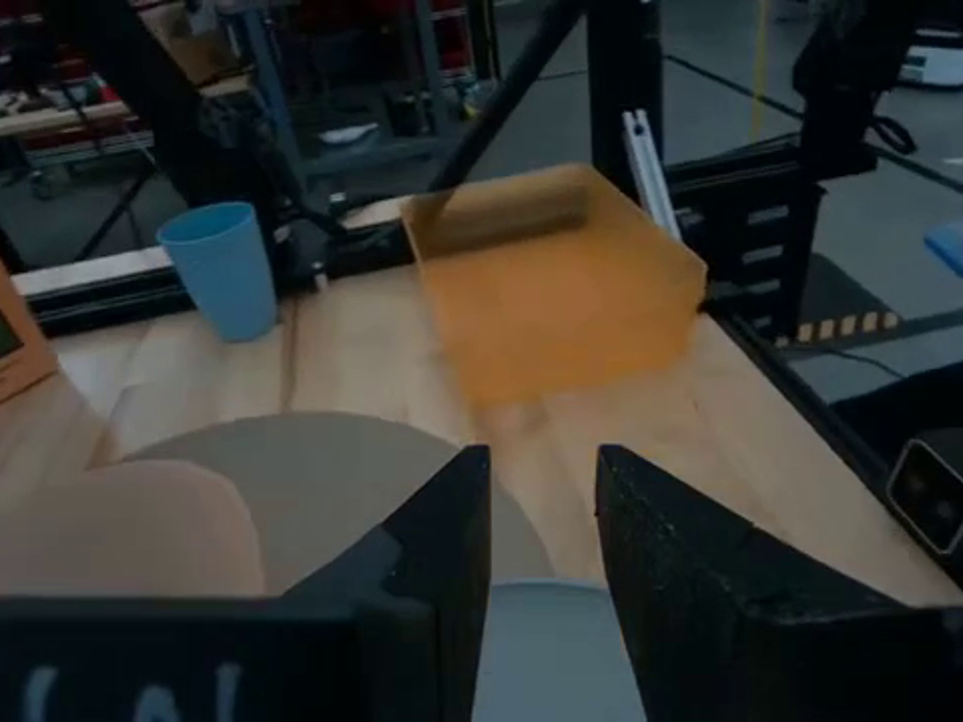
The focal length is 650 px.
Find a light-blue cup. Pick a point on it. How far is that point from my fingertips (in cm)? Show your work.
Where the fingertips would meet: pixel (556, 480), depth ≈ 11.0 cm
Light-blue cup: pixel (213, 239), depth ≈ 51.7 cm
Forward = object depth - fingertip depth = 51.7 - 11.0 = 40.7 cm
Right of the fingertips ≈ -23.6 cm
Down from the fingertips ≈ -12.1 cm
Distance = √(forward² + right² + down²) = √(40.7² + (-23.6)² + (-12.1)²) = 48.6 cm
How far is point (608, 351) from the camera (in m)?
0.450
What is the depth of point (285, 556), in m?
0.369
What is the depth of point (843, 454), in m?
0.377
